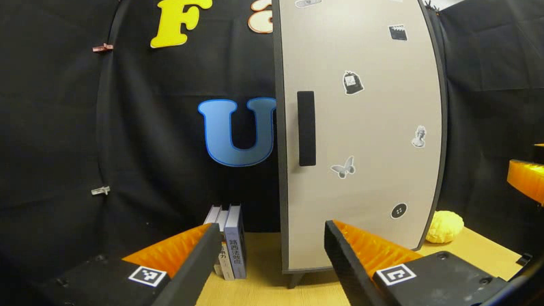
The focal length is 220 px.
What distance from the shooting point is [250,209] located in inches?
36.52

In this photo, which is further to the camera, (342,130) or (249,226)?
(249,226)

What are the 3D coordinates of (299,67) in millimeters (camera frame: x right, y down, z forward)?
(54, -181, 382)

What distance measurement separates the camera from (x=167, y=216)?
2.998 feet

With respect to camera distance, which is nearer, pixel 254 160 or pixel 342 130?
pixel 342 130

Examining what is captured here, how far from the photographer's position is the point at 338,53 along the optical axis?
37.4 cm

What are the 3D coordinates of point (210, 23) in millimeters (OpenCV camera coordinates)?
(-277, -635, 774)

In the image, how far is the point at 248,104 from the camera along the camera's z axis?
0.843 m

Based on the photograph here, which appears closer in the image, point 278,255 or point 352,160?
point 352,160

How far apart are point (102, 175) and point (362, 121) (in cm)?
102.6

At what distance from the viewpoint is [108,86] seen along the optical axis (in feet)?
2.392

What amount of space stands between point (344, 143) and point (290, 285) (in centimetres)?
51.3

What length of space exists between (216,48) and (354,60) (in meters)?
0.652

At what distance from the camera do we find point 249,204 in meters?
0.923

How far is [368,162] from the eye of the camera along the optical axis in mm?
420

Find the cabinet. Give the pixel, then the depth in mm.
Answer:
(357, 119), 401 mm

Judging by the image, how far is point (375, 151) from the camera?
1.363 feet

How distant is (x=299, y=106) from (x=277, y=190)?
2.006 ft
